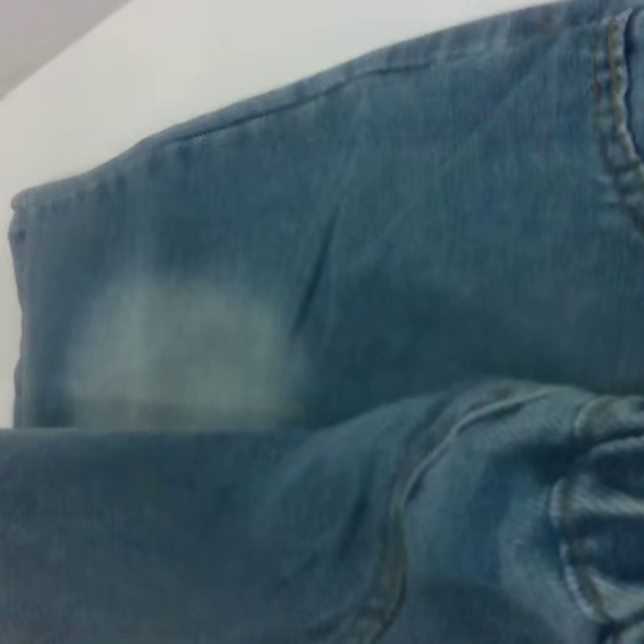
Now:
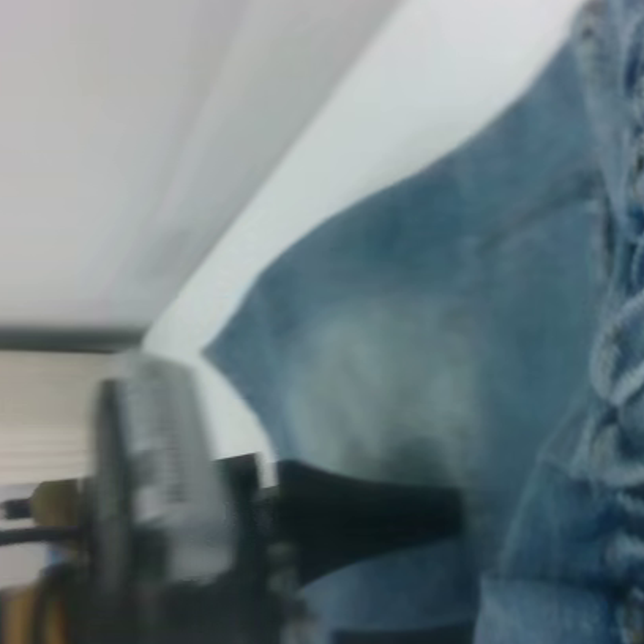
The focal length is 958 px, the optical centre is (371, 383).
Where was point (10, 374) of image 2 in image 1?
out of view
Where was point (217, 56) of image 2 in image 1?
out of view
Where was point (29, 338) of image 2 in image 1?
out of view
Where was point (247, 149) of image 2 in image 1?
[0, 65]
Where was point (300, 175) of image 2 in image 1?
[72, 97]
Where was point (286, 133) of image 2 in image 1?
[49, 57]
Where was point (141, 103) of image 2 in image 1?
out of view
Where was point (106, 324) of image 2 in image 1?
out of view
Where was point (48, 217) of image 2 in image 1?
out of view
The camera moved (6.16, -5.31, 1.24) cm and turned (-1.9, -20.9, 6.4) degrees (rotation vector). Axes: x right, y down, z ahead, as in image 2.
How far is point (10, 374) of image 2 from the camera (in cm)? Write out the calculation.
Same point in image 1: out of view, so can't triangulate
Depth ≈ 103.5 cm
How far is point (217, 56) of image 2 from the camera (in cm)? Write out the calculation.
Same point in image 1: out of view, so can't triangulate
Depth ≈ 55.8 cm
